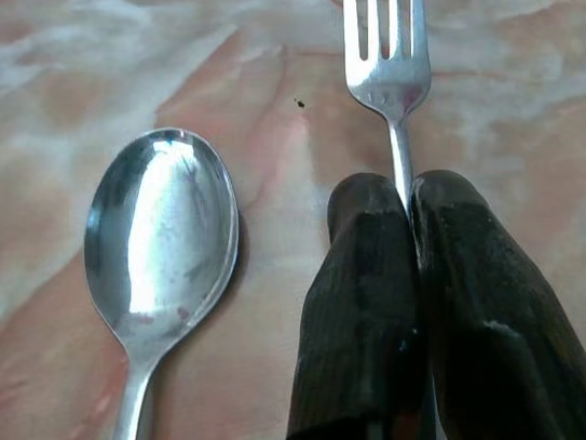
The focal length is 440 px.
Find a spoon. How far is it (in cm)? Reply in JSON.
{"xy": [160, 239], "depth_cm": 12.2}
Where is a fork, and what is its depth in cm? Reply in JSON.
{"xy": [389, 81], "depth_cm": 14.3}
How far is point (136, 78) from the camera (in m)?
0.16
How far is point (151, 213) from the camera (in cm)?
12.4
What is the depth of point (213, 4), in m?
0.18
